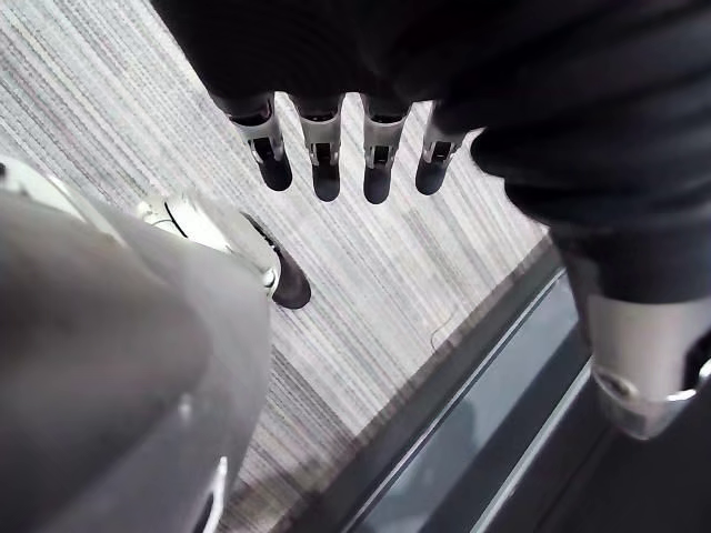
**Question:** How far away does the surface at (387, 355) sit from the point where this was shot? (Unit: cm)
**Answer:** roughly 63.0 centimeters

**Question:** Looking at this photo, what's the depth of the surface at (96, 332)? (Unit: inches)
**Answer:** roughly 3.6 inches

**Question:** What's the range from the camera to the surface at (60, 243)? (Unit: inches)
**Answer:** roughly 3.8 inches

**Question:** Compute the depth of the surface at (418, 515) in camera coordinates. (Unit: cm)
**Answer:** roughly 51.0 centimeters

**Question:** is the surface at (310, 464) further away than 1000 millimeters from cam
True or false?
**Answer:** false

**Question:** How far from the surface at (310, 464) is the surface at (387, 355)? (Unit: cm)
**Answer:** roughly 22.3 centimeters

